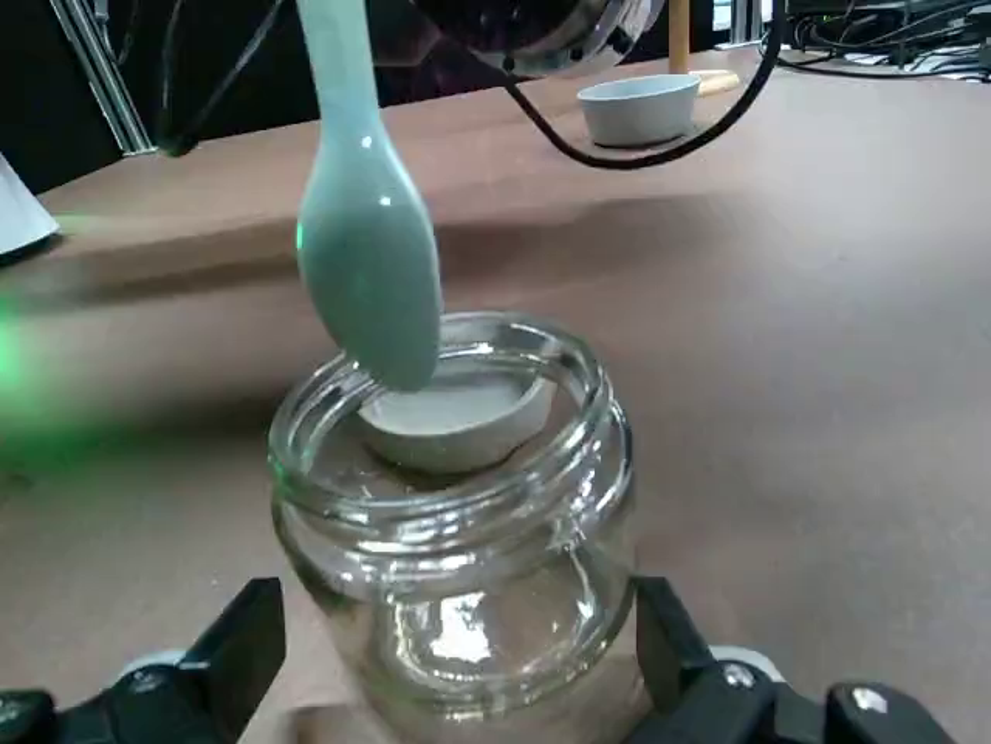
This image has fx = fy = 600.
Please report the left/right offset of the spoon from the gripper.
A: left by 21 millimetres
B: right by 21 millimetres
A
how far r the fingers from the jar
20 millimetres
Going by the picture from the wrist, should the gripper shift up or shift down to point at the spoon?
A: up
B: down
A
